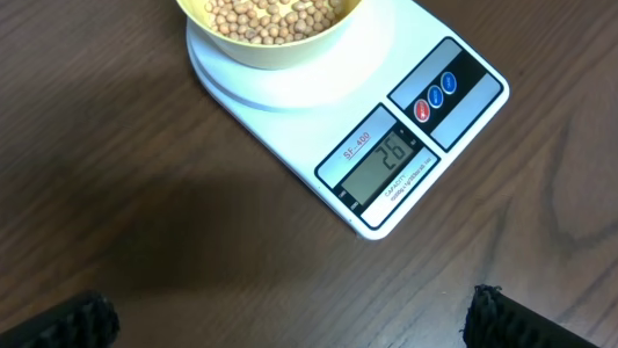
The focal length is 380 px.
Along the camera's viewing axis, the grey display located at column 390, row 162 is 24.8 cm out.
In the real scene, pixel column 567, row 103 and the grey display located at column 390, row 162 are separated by 14.8 cm, point to point.
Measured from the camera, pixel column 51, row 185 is 25.5 cm away.
